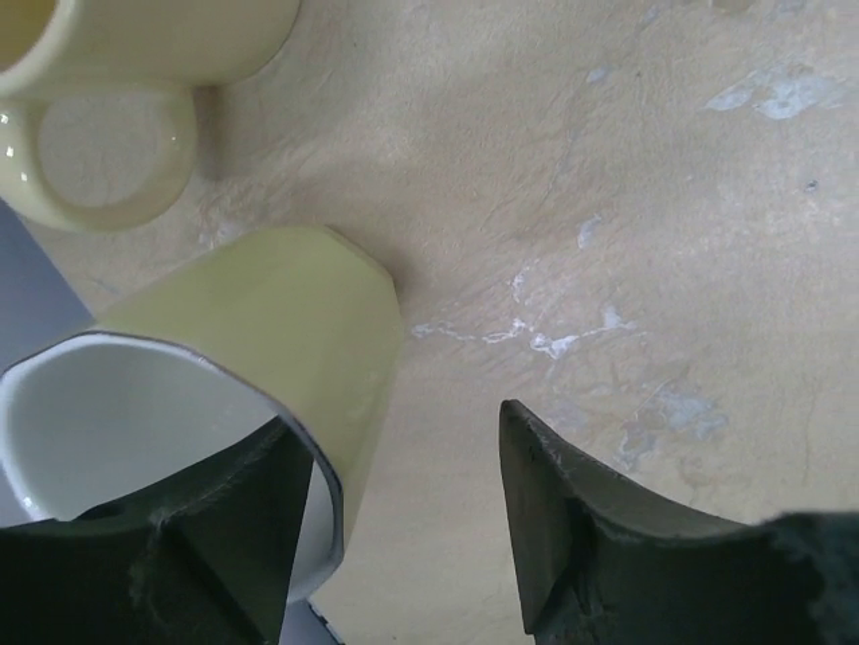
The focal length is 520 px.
Measured at the fingertips, my distance to the cream-yellow mug at (63,47) is 11cm.
